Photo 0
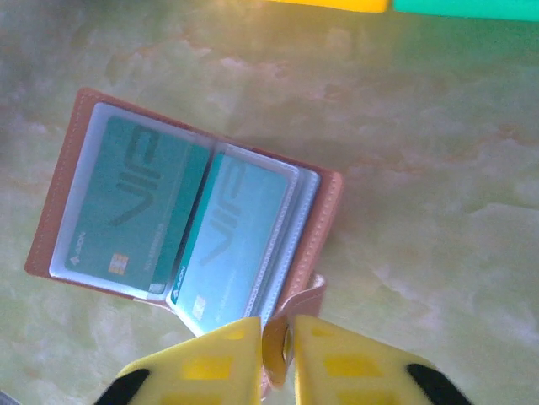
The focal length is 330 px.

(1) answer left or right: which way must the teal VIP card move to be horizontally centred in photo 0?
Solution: Right.
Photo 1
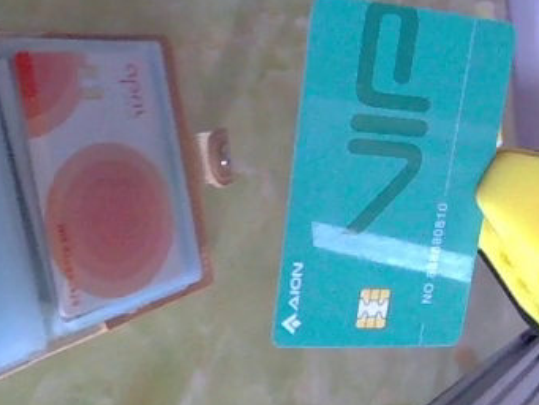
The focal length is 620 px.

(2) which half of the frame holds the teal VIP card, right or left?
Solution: Right.
